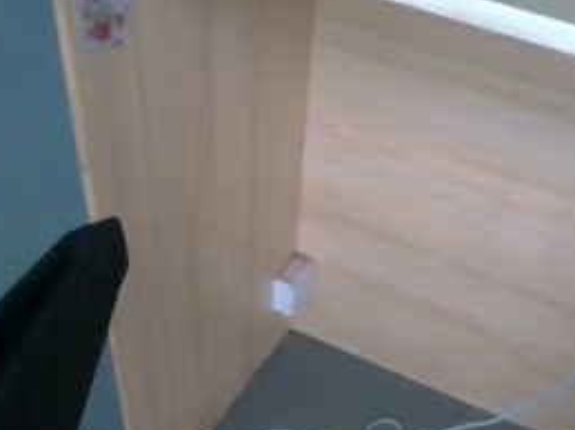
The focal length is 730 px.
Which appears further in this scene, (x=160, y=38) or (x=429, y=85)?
(x=429, y=85)

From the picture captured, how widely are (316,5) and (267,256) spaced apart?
393 millimetres

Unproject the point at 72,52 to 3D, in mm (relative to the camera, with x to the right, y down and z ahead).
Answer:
(-183, -139, 670)

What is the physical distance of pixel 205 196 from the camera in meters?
0.946

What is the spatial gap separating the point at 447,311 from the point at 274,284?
293 millimetres

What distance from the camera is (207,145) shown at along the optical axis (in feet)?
2.977

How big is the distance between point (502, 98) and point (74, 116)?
1.772ft

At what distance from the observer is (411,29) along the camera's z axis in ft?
3.159

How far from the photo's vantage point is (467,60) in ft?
3.109

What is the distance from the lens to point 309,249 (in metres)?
1.260

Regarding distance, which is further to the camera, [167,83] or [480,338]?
[480,338]

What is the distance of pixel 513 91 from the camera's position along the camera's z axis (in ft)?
3.092

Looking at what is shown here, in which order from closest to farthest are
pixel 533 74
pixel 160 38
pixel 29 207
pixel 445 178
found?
pixel 160 38 < pixel 533 74 < pixel 445 178 < pixel 29 207

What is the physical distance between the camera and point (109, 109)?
0.736m

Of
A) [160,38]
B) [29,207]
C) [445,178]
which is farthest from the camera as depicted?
[29,207]

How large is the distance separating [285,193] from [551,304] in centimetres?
44.6

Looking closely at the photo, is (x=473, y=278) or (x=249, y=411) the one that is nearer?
(x=473, y=278)

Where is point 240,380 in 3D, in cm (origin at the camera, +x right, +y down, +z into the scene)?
(-7.7, 29.2, 127.9)

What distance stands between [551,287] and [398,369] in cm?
36.8

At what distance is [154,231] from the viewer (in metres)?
0.876

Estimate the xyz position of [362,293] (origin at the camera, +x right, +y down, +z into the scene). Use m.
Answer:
(0.135, 0.140, 1.261)

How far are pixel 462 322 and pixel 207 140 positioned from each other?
55.4cm

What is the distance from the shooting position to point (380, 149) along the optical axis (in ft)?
3.556
